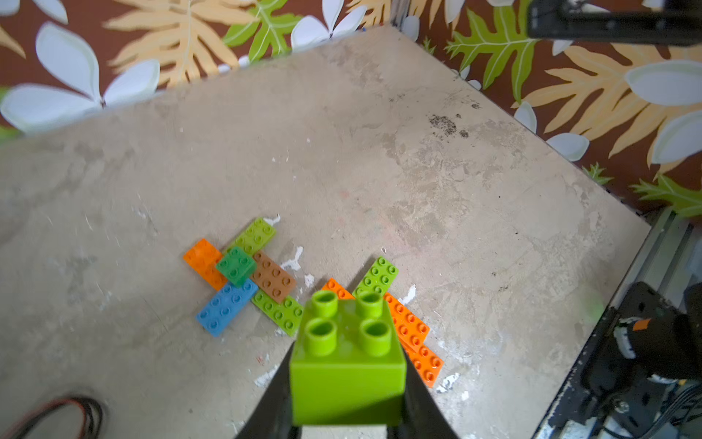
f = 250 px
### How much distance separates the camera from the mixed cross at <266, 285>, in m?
0.295 metres

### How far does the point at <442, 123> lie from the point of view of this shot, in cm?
49.8 centimetres

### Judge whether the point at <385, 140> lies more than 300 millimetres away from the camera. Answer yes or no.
yes

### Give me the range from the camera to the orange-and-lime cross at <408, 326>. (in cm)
29.2 centimetres

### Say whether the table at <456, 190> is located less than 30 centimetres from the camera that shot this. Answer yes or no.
no

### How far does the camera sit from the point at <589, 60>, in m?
0.453 metres

